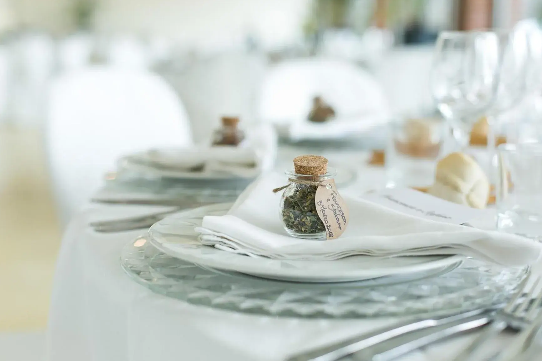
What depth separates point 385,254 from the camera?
47cm

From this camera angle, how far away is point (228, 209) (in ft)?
2.11

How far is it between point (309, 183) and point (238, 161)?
1.17ft

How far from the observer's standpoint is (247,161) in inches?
35.0

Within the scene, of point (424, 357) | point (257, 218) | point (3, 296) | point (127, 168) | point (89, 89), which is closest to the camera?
point (424, 357)

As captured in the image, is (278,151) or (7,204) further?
(7,204)

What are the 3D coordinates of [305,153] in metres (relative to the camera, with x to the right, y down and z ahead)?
(0.07, -0.05, 1.16)

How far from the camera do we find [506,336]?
1.26 ft

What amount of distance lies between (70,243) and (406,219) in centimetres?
36

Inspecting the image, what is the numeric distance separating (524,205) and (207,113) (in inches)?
92.7

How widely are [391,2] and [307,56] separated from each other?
1506mm

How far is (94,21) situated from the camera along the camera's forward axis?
21.6 ft

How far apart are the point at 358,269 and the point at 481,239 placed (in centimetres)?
10

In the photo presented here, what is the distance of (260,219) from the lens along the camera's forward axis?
582 millimetres

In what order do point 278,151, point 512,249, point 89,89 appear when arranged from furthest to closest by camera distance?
point 89,89, point 278,151, point 512,249

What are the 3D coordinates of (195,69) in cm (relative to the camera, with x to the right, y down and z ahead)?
(-35, -51, 285)

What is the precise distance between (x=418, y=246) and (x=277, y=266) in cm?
11

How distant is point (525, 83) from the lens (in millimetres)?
859

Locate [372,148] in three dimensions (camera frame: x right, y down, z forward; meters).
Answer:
(0.20, -0.06, 1.22)

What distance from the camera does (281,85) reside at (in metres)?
2.08

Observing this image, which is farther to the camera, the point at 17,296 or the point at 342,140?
the point at 17,296

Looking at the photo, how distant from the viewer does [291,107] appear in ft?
6.83

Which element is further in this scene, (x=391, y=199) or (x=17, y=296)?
(x=17, y=296)
